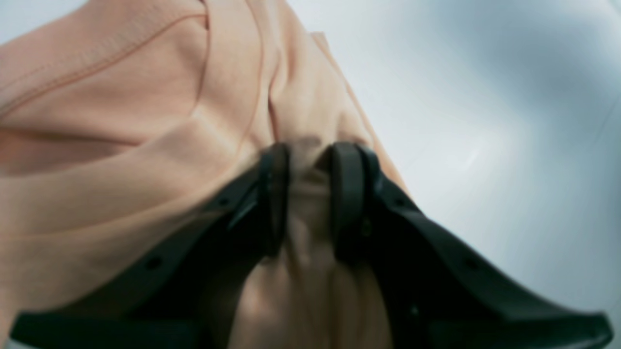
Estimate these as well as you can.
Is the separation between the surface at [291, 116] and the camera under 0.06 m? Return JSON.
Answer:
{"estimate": false}
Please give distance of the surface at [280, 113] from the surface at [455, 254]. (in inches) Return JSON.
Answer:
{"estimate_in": 3.2}
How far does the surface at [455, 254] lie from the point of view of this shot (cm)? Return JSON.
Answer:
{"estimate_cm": 6.3}
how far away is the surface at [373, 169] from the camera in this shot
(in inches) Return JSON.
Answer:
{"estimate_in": 3.5}
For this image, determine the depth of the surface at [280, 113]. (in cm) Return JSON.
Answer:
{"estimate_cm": 11.1}
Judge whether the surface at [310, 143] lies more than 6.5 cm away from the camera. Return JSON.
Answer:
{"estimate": true}
